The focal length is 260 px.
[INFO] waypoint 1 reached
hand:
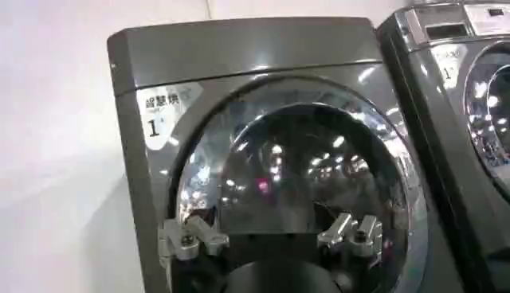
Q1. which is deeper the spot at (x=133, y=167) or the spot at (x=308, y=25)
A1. spot at (x=308, y=25)

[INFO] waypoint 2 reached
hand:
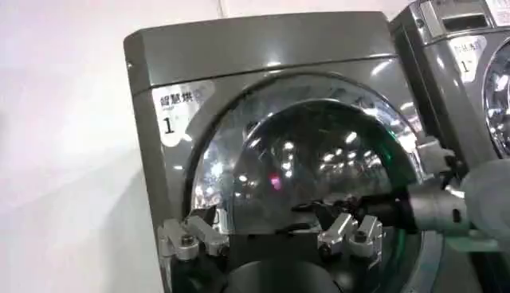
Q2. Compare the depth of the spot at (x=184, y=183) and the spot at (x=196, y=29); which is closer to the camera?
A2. spot at (x=184, y=183)

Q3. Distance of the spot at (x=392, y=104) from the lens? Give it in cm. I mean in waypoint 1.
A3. 67.9

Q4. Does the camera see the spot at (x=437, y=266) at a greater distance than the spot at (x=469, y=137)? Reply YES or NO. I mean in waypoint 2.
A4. NO

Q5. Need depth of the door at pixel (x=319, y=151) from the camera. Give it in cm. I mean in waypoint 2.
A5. 59.6

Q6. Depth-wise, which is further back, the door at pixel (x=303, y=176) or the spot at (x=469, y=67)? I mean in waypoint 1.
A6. spot at (x=469, y=67)

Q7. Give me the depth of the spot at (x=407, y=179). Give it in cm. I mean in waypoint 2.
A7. 58.9

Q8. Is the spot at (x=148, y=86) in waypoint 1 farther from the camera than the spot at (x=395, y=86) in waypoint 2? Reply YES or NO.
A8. NO

